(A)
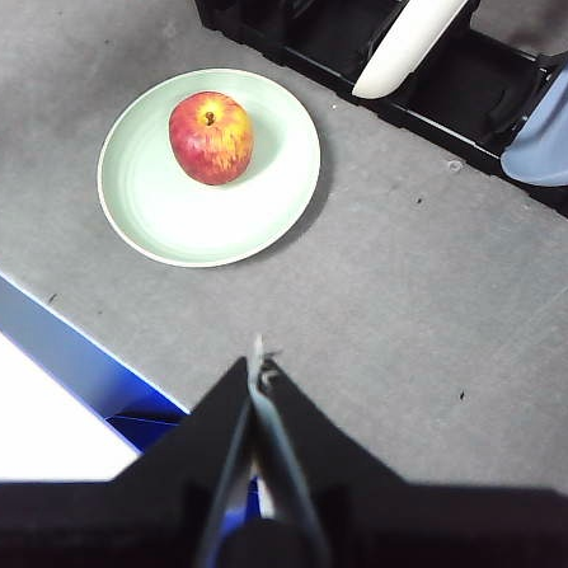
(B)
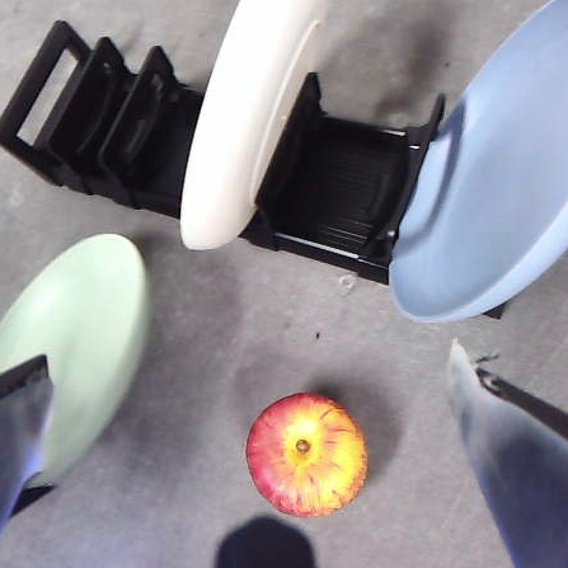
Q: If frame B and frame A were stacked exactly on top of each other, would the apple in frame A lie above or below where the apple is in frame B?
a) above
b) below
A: a) above
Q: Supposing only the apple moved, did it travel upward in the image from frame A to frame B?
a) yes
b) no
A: b) no
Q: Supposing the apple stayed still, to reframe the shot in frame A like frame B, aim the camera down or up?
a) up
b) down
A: a) up
